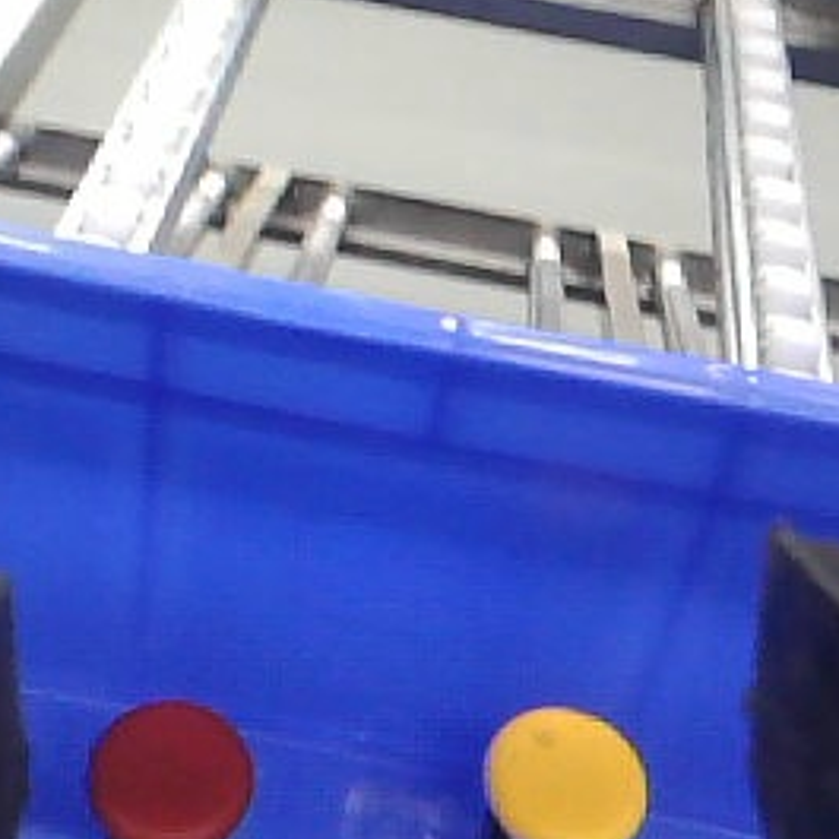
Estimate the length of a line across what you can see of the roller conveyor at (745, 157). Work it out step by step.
Actual size ≈ 4.1 cm
Endpoints: (714, 162), (796, 151)
Apparent size = sqrt((796 - 714)^2 + (162 - 151)^2) = 83 px
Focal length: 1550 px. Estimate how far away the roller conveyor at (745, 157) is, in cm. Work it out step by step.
Depth = focal length * actual size / apparent size = 1550 * 4.1 / 83 = 76.6 cm
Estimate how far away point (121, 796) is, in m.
0.36
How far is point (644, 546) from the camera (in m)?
0.39
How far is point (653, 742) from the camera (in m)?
0.44
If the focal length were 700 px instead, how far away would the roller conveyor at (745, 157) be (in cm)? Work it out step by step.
Depth = focal length * actual size / apparent size = 700 * 4.1 / 83 = 34.6 cm
